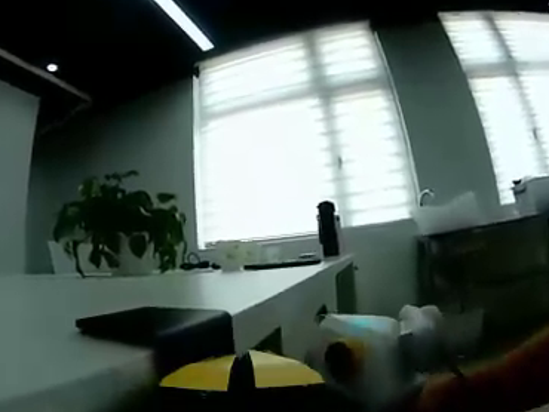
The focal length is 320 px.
Measured from the camera, the farther of the spot at (193, 110) and the spot at (48, 150) is the spot at (48, 150).
The spot at (399, 110) sits 7.3 ft from the camera.
From the lens, the spot at (466, 30) is about 7.0 ft away.
From the viewpoint of this photo, the spot at (362, 177) is 7.4 ft away.
